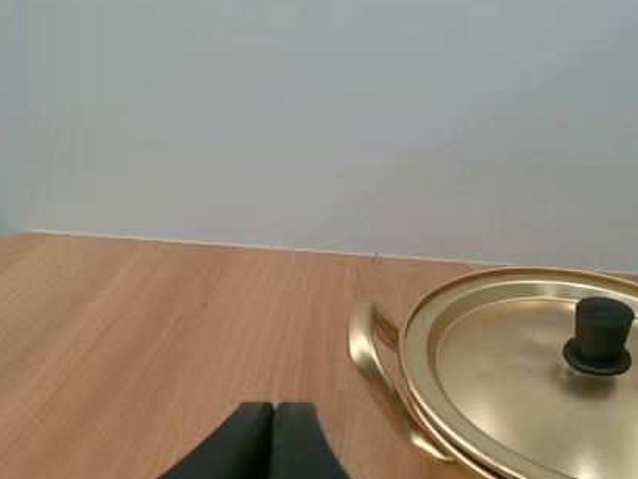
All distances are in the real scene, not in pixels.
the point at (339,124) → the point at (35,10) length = 235 millimeters
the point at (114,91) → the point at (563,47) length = 330 millimeters
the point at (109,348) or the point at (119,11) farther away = The point at (119,11)
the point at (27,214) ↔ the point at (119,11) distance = 202 millimeters
